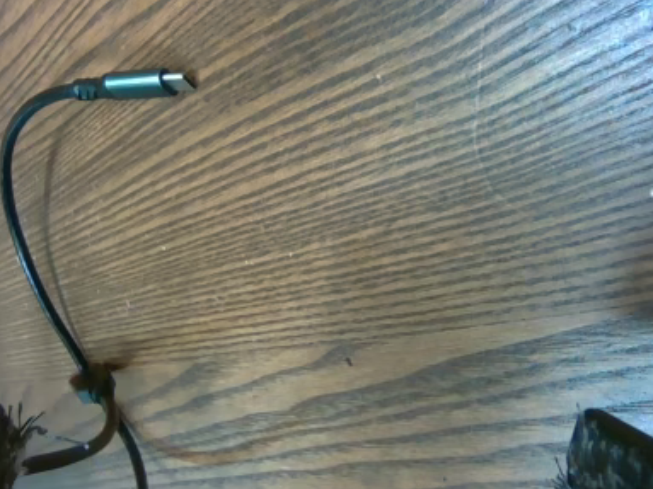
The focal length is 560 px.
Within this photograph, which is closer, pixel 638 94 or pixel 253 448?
pixel 638 94

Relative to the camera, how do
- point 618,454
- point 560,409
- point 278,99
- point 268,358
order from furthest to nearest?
point 268,358
point 278,99
point 560,409
point 618,454

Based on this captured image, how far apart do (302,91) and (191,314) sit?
0.099m

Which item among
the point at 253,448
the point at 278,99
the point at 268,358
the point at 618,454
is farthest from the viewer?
the point at 253,448

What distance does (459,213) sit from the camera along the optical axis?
0.431 feet

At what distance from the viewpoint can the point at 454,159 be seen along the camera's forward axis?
0.421ft

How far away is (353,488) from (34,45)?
0.208 metres

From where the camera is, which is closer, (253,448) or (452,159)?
(452,159)

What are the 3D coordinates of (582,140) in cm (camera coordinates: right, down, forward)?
(5.1, -2.1, 11.1)

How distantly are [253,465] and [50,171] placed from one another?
0.153m

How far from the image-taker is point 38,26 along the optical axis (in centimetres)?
21.3

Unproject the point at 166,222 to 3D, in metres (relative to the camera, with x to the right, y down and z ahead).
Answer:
(-0.059, -0.008, 0.199)

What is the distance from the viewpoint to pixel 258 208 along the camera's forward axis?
0.170 m

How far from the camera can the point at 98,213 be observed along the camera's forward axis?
225 millimetres

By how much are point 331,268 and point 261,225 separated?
0.027 metres

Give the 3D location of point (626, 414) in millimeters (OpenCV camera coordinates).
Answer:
(65, 37, 122)

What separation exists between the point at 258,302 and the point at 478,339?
0.244ft

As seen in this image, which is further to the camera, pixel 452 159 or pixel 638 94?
pixel 452 159

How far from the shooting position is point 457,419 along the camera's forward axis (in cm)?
14.9

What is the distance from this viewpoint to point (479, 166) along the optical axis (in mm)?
125

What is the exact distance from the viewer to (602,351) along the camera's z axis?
121mm

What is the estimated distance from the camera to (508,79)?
0.116 m

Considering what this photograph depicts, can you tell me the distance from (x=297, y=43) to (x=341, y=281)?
0.066 metres
